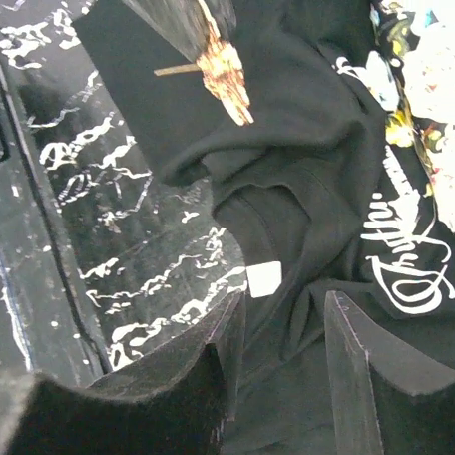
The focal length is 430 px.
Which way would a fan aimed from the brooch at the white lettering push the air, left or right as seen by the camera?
right

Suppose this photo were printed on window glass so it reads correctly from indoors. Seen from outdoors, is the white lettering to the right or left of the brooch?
left

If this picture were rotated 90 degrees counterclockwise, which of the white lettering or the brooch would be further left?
the brooch

